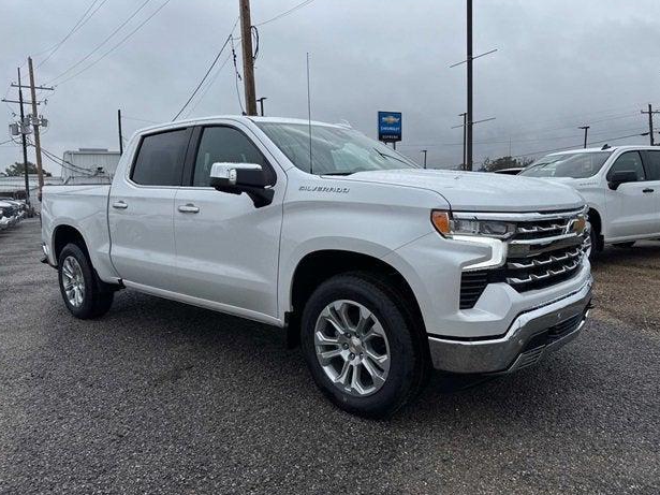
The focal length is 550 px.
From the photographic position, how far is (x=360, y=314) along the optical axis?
3.18 meters

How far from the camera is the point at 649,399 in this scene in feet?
11.4

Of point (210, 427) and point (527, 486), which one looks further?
point (210, 427)

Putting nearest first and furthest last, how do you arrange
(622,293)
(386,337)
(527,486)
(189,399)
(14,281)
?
1. (527,486)
2. (386,337)
3. (189,399)
4. (622,293)
5. (14,281)

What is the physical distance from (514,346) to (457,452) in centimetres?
65

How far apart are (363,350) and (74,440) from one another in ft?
5.60

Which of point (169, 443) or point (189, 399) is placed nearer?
point (169, 443)

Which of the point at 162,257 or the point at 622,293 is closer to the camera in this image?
the point at 162,257

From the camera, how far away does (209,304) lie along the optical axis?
4167mm

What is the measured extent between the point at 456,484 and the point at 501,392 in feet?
3.75

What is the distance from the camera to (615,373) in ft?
12.9

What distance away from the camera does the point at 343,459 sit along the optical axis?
2.85m

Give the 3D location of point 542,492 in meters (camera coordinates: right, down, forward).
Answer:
(0.98, 1.13, 2.53)

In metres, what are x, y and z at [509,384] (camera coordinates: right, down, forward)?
(1.22, 0.93, 3.72)

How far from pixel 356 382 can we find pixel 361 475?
0.63 metres

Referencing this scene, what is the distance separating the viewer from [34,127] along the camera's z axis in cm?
3991

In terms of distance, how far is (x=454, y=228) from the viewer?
2804 millimetres

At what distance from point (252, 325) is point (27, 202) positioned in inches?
1565

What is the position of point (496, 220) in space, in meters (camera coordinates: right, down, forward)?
(0.85, -0.14, 2.80)

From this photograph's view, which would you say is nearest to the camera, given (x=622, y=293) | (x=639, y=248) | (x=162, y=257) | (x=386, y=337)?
(x=386, y=337)

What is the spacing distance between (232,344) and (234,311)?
2.80ft

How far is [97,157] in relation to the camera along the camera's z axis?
4317 cm

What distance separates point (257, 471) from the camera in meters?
2.75
